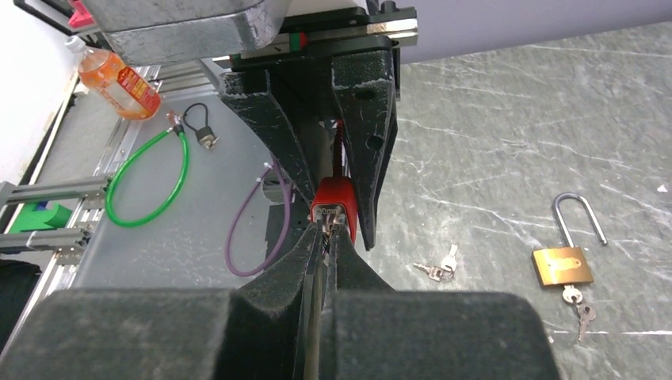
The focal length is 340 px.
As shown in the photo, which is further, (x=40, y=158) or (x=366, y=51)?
(x=40, y=158)

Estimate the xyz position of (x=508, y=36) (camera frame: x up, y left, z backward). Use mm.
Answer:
(294, -320, -658)

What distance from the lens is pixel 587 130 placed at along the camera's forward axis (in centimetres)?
52.2

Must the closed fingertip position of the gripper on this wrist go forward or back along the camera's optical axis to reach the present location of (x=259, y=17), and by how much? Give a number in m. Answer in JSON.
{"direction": "back", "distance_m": 0.069}

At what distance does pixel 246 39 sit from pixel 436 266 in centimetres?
44.3

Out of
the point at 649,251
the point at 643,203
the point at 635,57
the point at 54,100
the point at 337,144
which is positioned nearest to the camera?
the point at 337,144

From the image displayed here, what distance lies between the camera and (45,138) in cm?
230.0

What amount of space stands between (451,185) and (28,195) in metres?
0.899

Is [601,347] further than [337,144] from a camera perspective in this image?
Yes

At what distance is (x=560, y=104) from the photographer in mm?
558

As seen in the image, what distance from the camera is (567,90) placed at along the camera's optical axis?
56.8 cm

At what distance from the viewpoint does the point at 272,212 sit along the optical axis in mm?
584

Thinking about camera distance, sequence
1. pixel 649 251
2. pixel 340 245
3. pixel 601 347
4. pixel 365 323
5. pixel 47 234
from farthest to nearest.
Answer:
pixel 47 234 → pixel 649 251 → pixel 601 347 → pixel 340 245 → pixel 365 323

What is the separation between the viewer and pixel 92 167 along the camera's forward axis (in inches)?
81.91

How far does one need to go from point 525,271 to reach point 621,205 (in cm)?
16.2

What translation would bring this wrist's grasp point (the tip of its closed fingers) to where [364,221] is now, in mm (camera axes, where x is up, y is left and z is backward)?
(1, -18, -42)

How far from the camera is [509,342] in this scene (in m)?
0.030

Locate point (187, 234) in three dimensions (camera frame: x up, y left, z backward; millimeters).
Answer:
(-82, 274, -607)

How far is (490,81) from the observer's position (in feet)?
2.022

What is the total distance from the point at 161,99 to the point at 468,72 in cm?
70.5

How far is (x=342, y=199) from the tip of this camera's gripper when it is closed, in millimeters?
17

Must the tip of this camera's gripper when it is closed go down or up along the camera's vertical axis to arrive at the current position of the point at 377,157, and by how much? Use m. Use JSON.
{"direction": "up", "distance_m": 0.033}

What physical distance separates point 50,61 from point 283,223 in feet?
9.557

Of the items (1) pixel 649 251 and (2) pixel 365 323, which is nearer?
(2) pixel 365 323

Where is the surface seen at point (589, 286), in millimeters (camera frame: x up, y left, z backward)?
(-121, -303, -418)

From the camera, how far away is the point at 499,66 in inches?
24.78

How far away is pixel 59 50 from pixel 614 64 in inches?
130.74
